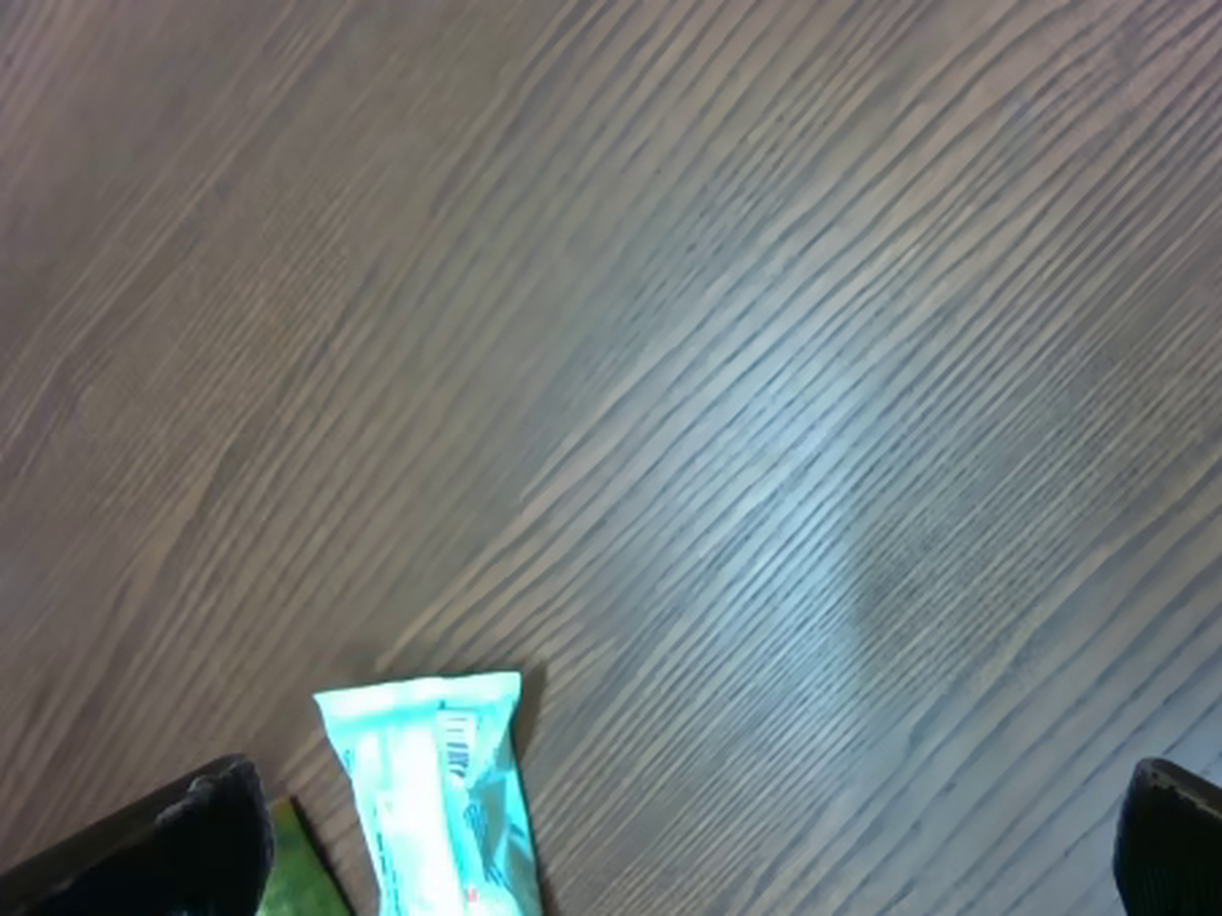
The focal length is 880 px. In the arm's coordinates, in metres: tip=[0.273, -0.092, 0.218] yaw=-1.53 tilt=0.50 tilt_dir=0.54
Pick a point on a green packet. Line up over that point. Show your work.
Green packet: pixel (415, 730)
Where the gripper would land: (852, 586)
Error right in the image ≈ -0.161 m
Error up in the image ≈ -0.059 m
Image right, in the arm's axes = (cos(yaw), sin(yaw)) = (cos(-1.53), sin(-1.53)) = (0.041, -0.999)
Image up, in the arm's axes = (-sin(yaw), cos(yaw)) = (0.999, 0.041)
Move = error right × image right + error up × image up = -0.161 × (0.041, -0.999) + (-0.059) × (0.999, 0.041) = (-0.066, 0.158) m
New position = tip + move = (0.273, -0.092) + (-0.066, 0.158) = (0.207, 0.066) m
Length of the move = √((-0.066)² + 0.158²) = 0.171 m
Lined up before the move (within 0.02 m)? 0.171 ≥ 0.02, so no
